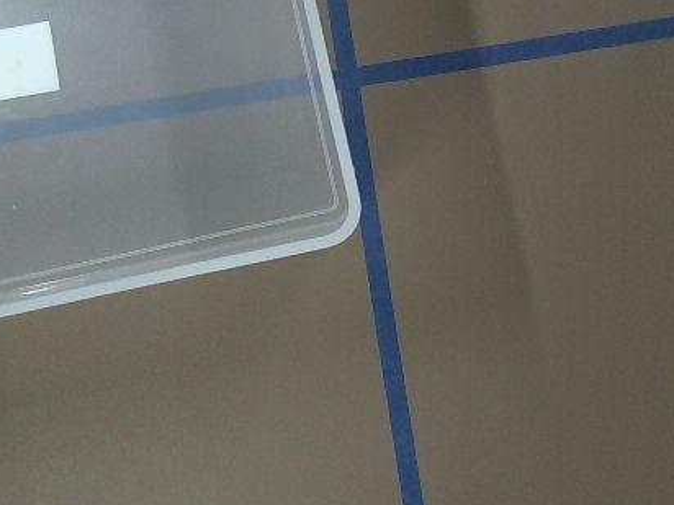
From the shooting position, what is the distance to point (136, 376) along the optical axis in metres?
0.408

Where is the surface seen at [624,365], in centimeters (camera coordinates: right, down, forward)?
(14.7, 5.8, 38.4)

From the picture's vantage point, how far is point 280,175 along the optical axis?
399 mm

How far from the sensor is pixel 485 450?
39.1 centimetres

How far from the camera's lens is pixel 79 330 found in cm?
41.0

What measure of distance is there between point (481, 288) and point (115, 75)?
22.2cm

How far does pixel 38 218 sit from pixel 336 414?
0.612 ft

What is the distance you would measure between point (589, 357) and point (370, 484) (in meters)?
0.130

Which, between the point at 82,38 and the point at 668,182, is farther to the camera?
the point at 82,38

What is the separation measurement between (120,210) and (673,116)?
0.960ft

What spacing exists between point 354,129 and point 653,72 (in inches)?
6.27

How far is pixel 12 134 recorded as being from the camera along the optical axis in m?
0.412

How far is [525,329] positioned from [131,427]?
21.0 centimetres

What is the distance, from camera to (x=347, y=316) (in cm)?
39.7

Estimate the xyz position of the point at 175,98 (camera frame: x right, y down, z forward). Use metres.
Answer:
(-0.084, -0.081, 0.403)

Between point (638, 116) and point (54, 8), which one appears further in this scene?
point (54, 8)

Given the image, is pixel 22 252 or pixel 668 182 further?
pixel 22 252

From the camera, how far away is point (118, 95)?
1.332ft

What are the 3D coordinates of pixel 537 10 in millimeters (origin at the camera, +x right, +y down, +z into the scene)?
(105, -127, 388)

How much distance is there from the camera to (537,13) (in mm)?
388

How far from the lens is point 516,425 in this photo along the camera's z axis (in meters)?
0.389
